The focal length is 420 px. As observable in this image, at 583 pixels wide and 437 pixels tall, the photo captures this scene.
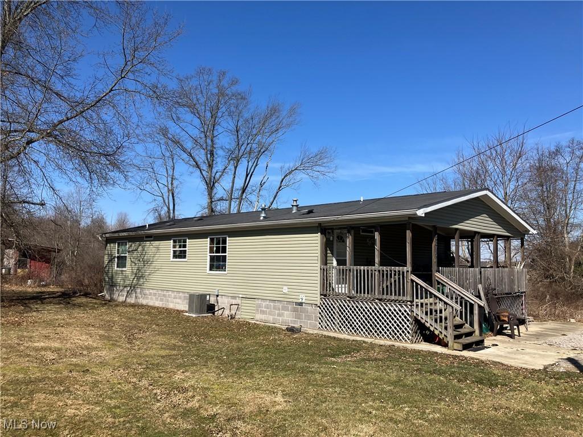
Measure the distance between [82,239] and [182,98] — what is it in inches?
947

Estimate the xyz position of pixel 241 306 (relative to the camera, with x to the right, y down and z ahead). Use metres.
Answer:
(-1.62, 2.87, 13.66)

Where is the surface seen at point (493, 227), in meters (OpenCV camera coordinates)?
(6.71, 0.31, 13.89)

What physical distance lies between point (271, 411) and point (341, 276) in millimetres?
6439

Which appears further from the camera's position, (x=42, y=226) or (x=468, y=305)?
(x=42, y=226)

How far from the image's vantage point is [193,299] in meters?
14.2

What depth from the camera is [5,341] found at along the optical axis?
8.77 meters

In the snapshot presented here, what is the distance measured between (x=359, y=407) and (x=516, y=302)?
10.6 meters

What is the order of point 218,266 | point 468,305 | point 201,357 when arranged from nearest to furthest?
point 201,357 < point 468,305 < point 218,266

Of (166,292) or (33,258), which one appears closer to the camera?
(166,292)

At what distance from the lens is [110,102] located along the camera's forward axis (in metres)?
14.5

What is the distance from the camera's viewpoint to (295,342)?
9.66m

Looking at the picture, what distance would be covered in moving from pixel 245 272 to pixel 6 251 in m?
16.2

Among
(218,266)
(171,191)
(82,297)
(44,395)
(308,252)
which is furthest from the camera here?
(171,191)

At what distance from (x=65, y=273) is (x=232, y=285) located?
15.5m

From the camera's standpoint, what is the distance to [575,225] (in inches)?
840

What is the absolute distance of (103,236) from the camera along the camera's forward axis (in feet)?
64.8

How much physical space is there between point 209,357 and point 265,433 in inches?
149

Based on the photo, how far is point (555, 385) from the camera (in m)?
6.43

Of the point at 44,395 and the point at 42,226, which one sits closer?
the point at 44,395

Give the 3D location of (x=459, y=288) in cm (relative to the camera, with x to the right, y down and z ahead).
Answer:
(406, 170, 1014)

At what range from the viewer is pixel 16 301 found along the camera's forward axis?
53.8 feet

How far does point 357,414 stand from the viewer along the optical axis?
4992 mm
